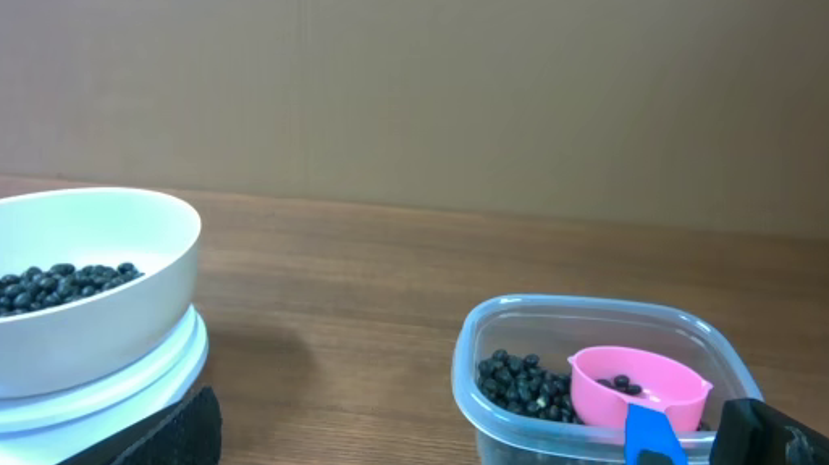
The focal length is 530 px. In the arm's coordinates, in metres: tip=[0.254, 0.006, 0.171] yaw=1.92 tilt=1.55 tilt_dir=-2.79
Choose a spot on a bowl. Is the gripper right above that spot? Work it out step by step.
Bowl: at (110, 304)
Going straight down, the gripper lands: below the picture
Error right in the picture ≈ -0.180 m
Error up in the picture ≈ 0.149 m
Picture right, in the arm's axes = (cos(yaw), sin(yaw)) = (cos(1.92), sin(1.92)) = (-0.342, 0.940)
Picture up, in the arm's axes = (-sin(yaw), cos(yaw)) = (-0.940, -0.342)
Move = error right × picture right + error up × picture up = -0.180 × (-0.342, 0.940) + 0.149 × (-0.940, -0.342) = (-0.078, -0.220) m
New position = tip + move = (0.254, 0.006) + (-0.078, -0.220) = (0.176, -0.214) m
Length of the move = √((-0.078)² + (-0.220)²) = 0.233 m
Lined up (within 0.02 m)? 0.233 ≥ 0.02, so no
